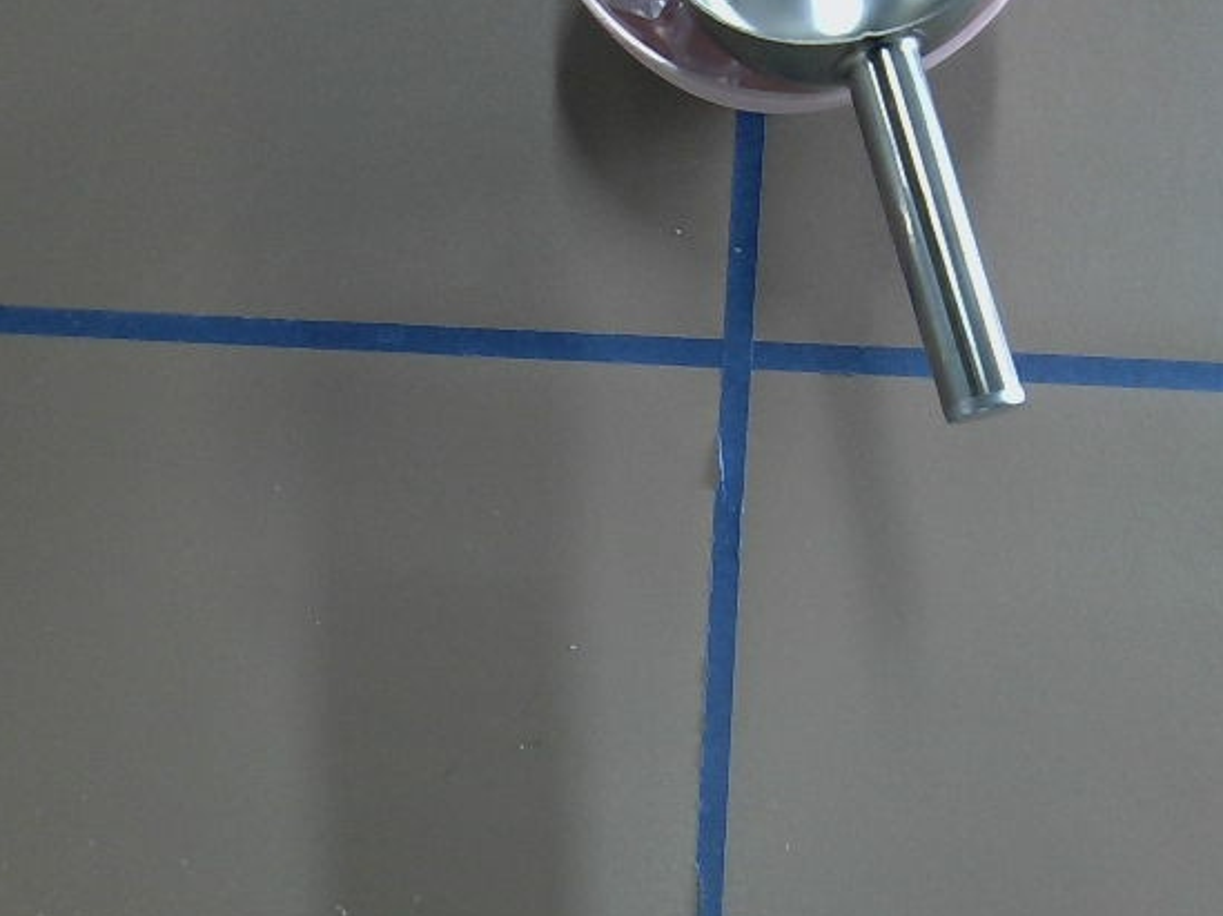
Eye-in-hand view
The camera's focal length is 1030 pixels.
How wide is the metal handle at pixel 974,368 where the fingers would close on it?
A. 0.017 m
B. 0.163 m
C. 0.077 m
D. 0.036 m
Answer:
A
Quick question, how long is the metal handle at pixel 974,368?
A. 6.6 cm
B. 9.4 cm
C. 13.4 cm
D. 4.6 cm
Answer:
B
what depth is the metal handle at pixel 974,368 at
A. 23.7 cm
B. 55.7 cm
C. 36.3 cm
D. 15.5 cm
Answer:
A
